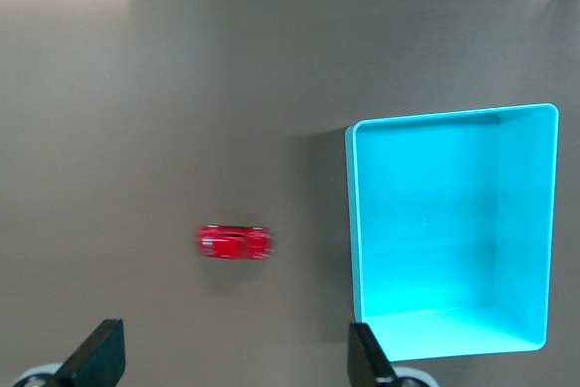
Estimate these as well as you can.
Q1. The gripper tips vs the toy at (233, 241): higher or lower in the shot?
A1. Lower.

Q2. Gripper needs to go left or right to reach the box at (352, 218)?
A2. Right.

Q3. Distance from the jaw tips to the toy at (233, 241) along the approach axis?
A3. 38.5 centimetres.

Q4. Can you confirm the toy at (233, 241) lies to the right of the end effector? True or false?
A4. False.

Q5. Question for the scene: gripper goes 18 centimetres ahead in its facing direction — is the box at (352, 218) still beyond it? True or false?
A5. True.

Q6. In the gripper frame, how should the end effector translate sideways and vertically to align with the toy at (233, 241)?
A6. Left 3.1 centimetres, down 5.8 centimetres.

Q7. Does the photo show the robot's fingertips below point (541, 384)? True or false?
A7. False.

